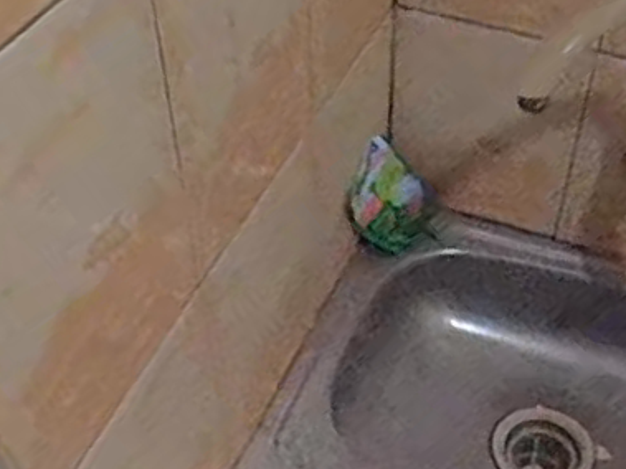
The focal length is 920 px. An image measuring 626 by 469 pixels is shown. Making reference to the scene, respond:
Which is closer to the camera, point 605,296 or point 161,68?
point 161,68

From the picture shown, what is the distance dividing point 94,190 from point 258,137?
0.22 m

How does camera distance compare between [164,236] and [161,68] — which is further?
[164,236]

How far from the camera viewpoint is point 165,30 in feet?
1.68

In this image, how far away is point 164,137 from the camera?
54.1cm

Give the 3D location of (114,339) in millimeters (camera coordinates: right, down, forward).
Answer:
(-112, 60, 541)

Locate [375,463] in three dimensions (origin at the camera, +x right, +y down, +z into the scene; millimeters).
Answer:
(56, 205, 814)

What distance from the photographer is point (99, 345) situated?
0.53m

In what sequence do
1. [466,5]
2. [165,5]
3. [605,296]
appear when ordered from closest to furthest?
[165,5], [466,5], [605,296]

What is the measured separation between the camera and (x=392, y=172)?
975 millimetres

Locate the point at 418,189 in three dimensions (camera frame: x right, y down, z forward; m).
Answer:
(0.114, -0.049, 0.991)

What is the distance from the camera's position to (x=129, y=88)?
492 mm

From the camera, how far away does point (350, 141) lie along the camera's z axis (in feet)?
3.26

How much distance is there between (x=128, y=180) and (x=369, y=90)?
0.49 metres

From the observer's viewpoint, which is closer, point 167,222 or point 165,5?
point 165,5

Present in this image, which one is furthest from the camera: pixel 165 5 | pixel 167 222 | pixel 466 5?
pixel 466 5

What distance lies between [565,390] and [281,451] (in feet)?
1.12

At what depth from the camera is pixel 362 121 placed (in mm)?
980

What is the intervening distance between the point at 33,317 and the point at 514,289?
2.127ft

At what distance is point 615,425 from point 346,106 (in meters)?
0.44

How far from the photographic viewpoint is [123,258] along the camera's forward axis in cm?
52.5

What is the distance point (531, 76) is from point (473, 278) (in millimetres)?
237

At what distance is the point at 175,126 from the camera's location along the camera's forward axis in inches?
21.60
